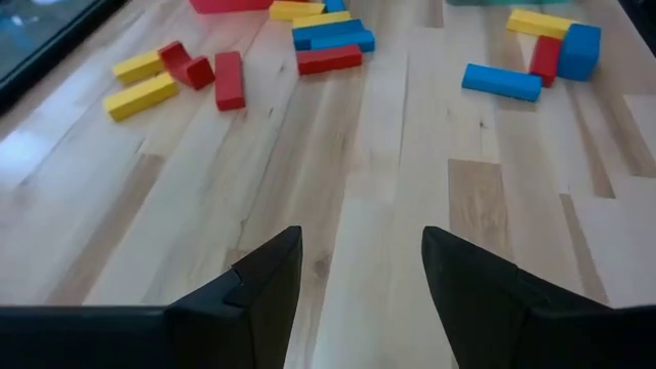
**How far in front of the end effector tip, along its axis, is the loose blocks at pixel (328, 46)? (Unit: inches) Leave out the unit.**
13.1

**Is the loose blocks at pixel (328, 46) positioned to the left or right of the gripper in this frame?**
left

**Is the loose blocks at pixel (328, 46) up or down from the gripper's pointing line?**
up

